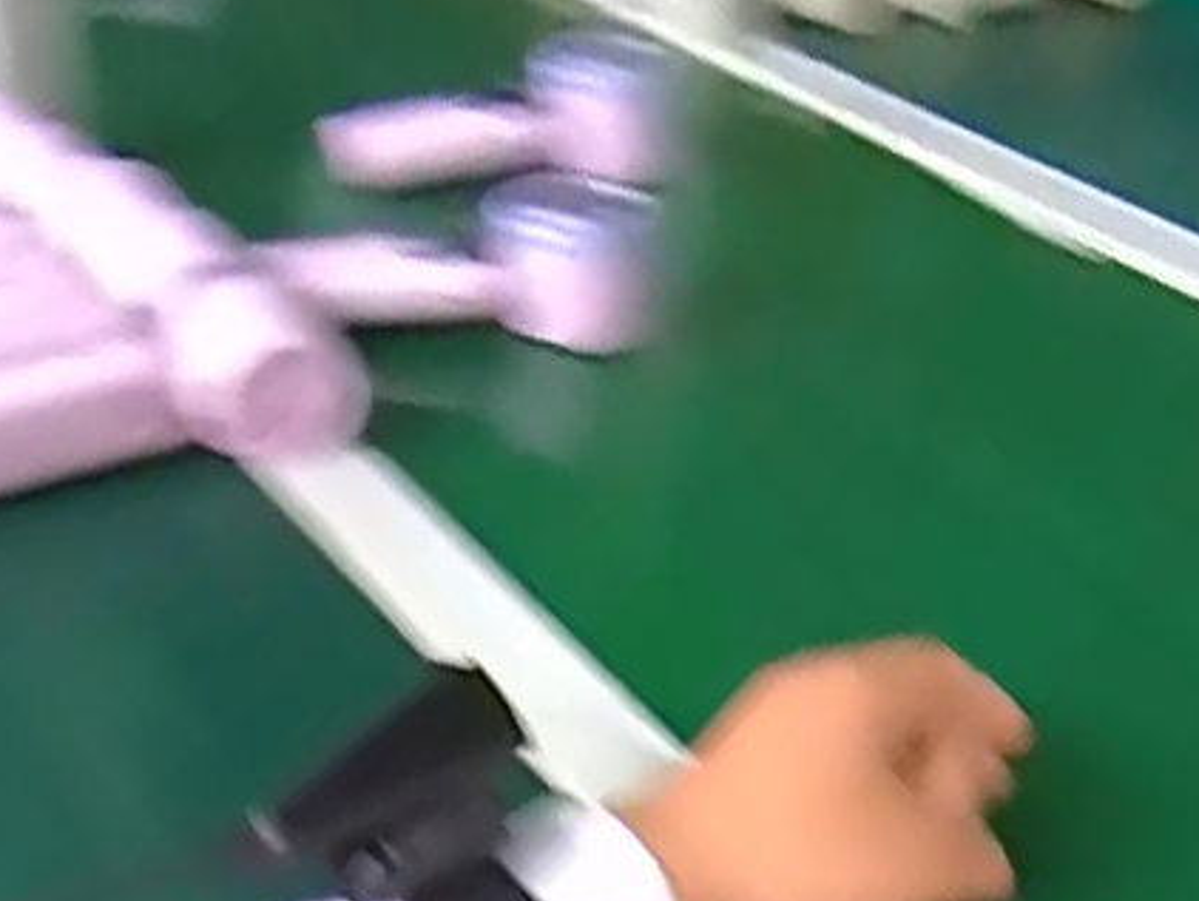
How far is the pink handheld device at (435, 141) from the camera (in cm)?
81.0
